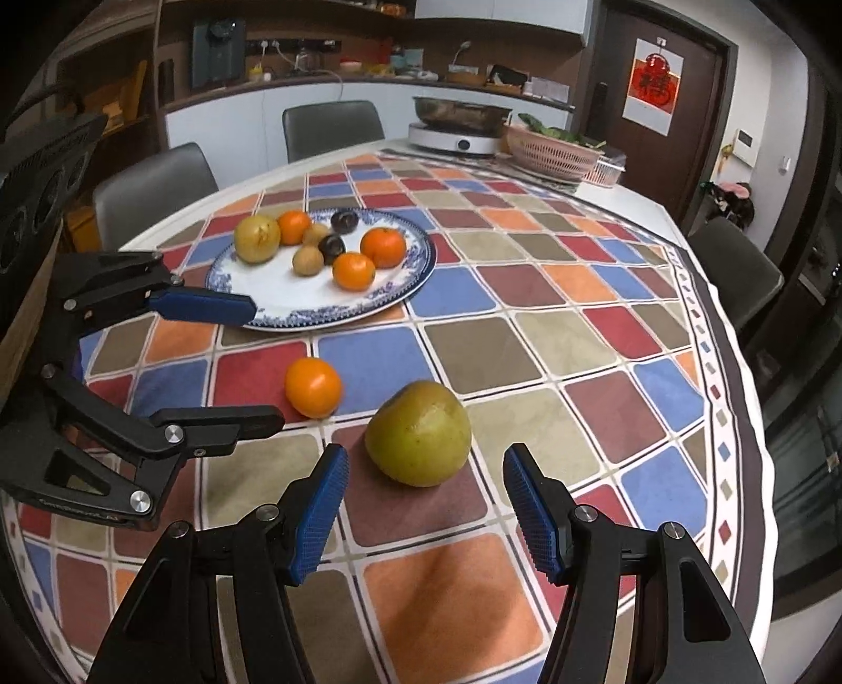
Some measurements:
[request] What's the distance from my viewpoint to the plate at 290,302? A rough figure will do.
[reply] Approx. 24cm.
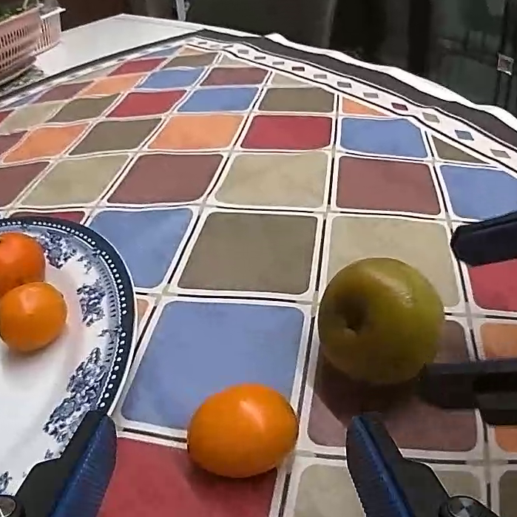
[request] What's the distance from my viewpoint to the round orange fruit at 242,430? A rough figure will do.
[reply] Approx. 14cm.
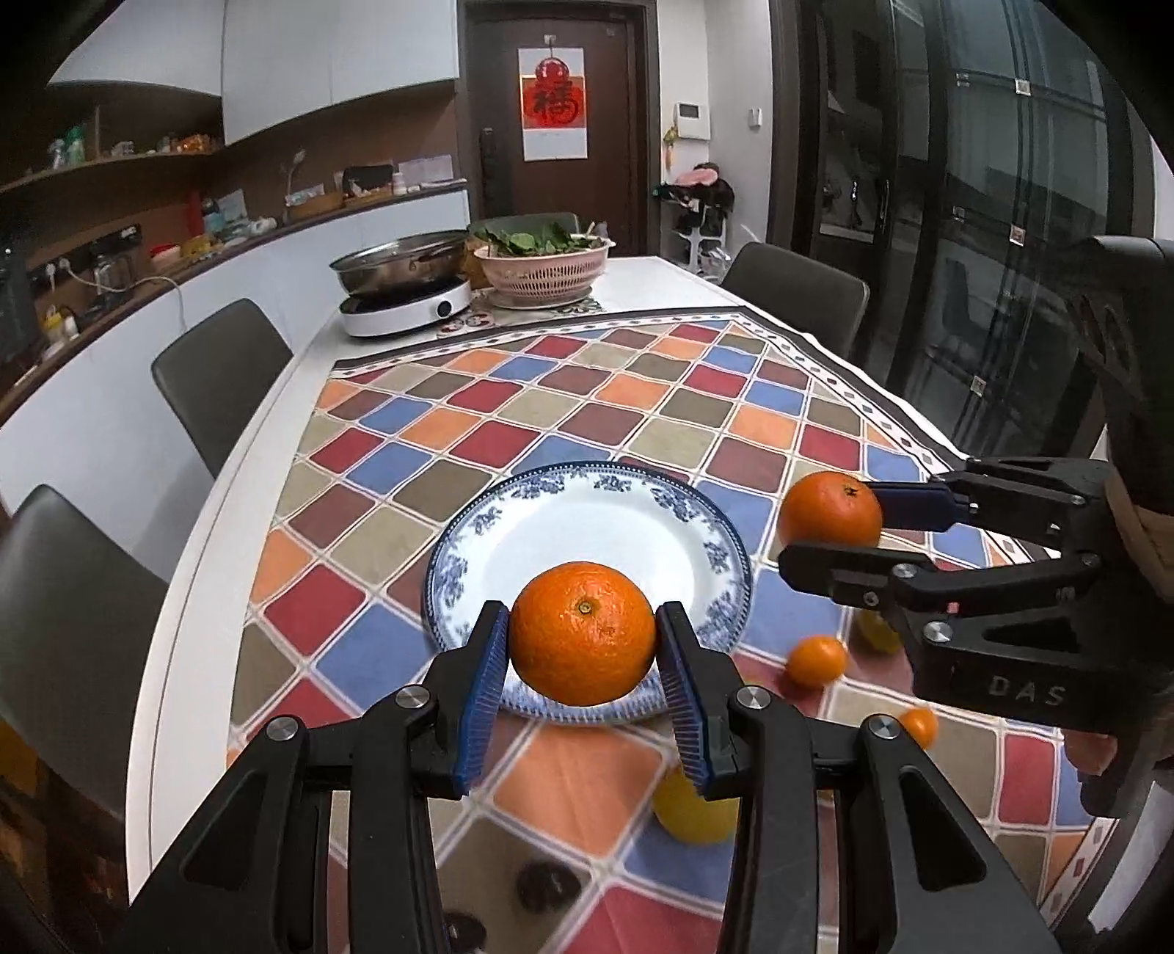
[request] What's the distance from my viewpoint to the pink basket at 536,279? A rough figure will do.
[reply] Approx. 68cm.
